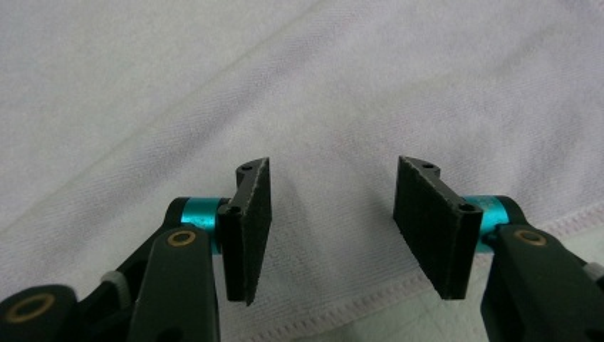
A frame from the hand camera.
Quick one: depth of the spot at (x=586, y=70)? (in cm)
around 17.6 centimetres
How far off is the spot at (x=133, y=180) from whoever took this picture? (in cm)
around 17.1 centimetres
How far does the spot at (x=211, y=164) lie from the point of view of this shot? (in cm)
around 17.6 centimetres
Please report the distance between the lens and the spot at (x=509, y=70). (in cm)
around 18.1 centimetres
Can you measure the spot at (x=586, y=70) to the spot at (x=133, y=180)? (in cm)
around 26.4 centimetres
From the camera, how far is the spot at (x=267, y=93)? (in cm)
around 18.6 centimetres
